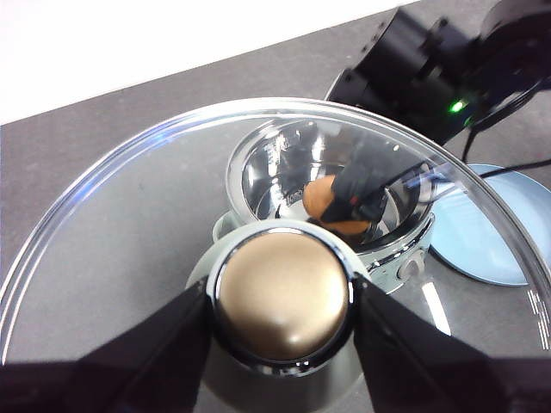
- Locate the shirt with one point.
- I can't tell, because I don't see any shirt.
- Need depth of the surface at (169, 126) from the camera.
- 17.8cm.
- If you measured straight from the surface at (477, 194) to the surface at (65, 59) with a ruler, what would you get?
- 76.1cm.
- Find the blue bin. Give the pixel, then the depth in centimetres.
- The camera can't see the blue bin from here.
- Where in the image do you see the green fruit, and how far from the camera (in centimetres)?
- This photo doesn't show any green fruit.
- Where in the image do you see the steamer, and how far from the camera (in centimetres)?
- (405, 249), 39.4cm
